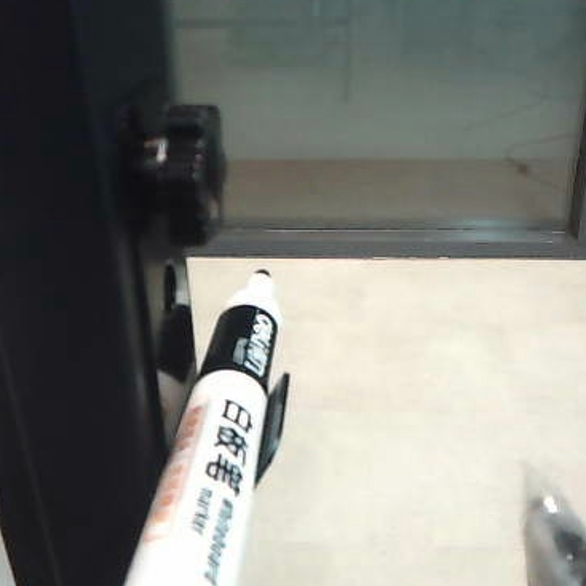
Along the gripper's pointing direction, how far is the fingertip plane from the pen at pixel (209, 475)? 15 millimeters
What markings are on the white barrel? It has large black Chinese characters, smaller English lettering and an orange patch printed on it.
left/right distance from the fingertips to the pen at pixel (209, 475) 7 millimeters to the left
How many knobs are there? There is one knob.
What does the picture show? A white and black whiteboard marker points toward a pale surface and a grey-framed glass panel, beside a dark upright part with a black knob.
